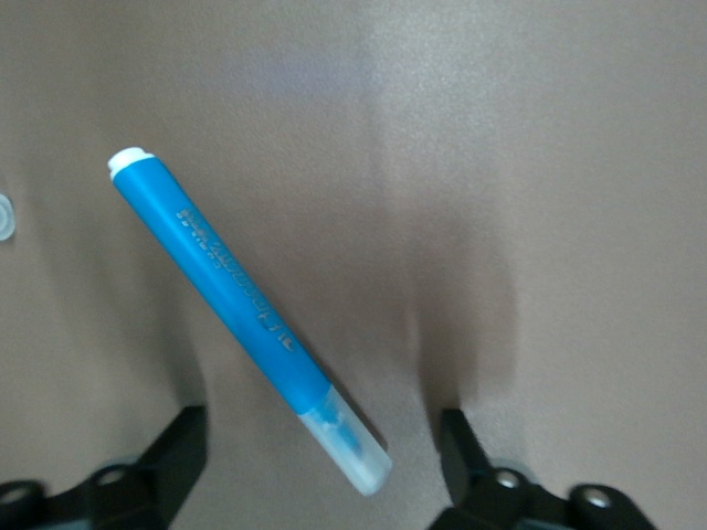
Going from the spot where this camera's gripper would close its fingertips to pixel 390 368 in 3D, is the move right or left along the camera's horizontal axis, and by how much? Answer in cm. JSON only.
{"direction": "right", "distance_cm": 2.2}

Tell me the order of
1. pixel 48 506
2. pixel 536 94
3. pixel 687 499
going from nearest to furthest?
pixel 48 506
pixel 536 94
pixel 687 499

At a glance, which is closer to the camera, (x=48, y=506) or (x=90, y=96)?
(x=48, y=506)

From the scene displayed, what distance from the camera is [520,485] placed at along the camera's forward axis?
0.104 meters

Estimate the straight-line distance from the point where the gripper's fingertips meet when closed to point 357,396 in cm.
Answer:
2.8

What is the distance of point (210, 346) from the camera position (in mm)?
143

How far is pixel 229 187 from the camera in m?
0.133

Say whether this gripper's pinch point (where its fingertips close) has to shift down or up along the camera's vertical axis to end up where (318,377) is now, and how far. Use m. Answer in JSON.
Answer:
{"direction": "up", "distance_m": 0.025}

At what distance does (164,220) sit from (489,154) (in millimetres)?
98

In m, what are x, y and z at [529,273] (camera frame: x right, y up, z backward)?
(0.054, -0.002, -0.133)

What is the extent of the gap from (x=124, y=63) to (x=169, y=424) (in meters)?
0.113

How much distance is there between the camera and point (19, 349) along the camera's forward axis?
147 millimetres

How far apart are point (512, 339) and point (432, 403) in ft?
0.111

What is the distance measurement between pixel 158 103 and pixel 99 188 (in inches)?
1.31

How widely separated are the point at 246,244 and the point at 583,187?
0.344ft

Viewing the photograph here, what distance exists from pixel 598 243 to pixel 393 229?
0.206 feet

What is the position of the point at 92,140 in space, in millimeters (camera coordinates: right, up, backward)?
(-83, 39, -132)

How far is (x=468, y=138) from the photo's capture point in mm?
127

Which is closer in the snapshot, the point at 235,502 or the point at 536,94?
the point at 536,94

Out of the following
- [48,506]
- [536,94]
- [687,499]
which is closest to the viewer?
[48,506]

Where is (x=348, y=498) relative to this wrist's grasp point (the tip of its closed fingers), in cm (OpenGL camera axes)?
(0.8, -2.3, 1.2)

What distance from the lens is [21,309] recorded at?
14.4 cm

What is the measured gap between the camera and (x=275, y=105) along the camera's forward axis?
0.419 ft

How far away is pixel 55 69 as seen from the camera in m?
0.129

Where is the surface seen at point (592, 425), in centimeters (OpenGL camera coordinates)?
(7.9, -5.3, -14.2)

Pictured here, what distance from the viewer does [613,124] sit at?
124mm

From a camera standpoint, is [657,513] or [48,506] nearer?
[48,506]
